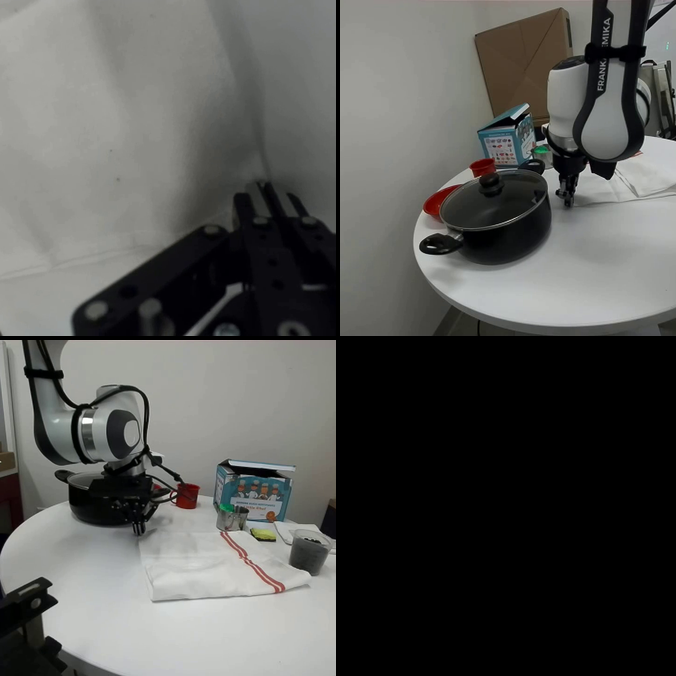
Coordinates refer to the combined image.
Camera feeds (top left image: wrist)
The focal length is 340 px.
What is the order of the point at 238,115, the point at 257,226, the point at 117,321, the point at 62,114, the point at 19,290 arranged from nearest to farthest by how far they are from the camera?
the point at 117,321 → the point at 257,226 → the point at 238,115 → the point at 62,114 → the point at 19,290

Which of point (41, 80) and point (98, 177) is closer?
point (41, 80)

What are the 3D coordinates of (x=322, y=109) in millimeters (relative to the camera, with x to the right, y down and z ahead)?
(66, -25, 140)

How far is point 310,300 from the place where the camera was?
0.082 m

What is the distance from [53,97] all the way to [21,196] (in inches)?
2.80

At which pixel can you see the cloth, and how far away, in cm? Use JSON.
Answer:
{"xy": [87, 116], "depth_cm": 17.1}

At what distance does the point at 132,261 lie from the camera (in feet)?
0.714

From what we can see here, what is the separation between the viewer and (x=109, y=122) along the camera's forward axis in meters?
0.169

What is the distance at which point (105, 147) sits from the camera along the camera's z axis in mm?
178

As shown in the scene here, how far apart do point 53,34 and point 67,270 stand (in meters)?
0.153

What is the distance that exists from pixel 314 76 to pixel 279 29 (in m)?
0.024

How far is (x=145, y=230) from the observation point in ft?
0.658

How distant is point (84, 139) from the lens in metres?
0.179

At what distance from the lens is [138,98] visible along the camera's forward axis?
6.26 inches

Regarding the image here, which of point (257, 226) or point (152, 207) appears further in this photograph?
point (152, 207)

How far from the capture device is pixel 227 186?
17.2 centimetres

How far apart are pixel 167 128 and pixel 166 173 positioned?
0.084 feet

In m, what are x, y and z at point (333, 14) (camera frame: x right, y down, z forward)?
(0.061, -0.057, 0.122)
